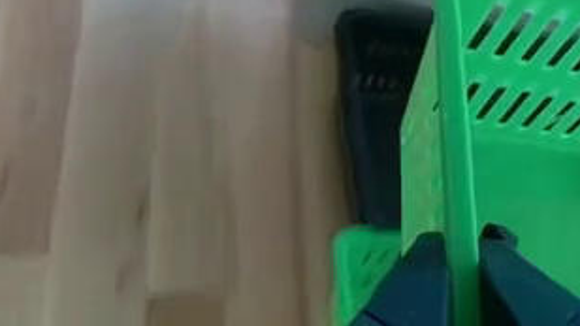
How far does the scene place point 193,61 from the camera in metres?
0.393

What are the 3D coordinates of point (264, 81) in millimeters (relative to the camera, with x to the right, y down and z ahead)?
(-14, -52, 399)

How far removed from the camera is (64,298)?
0.315m

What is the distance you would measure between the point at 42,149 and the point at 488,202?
0.250 metres

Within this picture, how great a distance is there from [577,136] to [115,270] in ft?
0.766

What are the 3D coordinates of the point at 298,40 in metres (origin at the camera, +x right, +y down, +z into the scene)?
(0.007, -0.083, 0.421)

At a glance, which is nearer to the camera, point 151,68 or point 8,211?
point 8,211

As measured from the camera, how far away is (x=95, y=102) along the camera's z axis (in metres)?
0.365

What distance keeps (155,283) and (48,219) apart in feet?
0.203

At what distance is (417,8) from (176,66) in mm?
150

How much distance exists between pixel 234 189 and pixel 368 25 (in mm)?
121

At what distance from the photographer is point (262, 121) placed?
385 millimetres

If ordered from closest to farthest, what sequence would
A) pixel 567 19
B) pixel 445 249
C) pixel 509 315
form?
pixel 509 315
pixel 445 249
pixel 567 19

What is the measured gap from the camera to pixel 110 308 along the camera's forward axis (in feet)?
1.041

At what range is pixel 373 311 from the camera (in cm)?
7.4

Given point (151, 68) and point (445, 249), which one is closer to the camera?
point (445, 249)

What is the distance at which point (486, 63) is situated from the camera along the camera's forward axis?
0.554ft

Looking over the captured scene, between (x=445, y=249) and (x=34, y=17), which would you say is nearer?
(x=445, y=249)

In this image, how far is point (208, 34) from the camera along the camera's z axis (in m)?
0.405

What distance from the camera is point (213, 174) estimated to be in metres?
0.362

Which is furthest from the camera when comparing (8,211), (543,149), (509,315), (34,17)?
(34,17)

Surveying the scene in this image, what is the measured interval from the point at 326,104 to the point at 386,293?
1.080ft

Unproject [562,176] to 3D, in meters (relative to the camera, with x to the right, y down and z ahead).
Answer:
(0.090, 0.004, 0.192)
